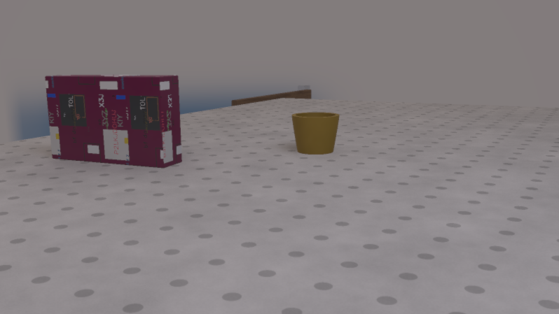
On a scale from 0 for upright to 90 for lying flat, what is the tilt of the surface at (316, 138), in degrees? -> 9
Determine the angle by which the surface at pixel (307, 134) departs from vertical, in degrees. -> 9
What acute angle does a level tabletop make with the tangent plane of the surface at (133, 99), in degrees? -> 90
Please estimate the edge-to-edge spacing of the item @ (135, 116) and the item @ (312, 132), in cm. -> 12.2
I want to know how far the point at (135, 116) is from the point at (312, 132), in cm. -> 18.2
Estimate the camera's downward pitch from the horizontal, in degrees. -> 11
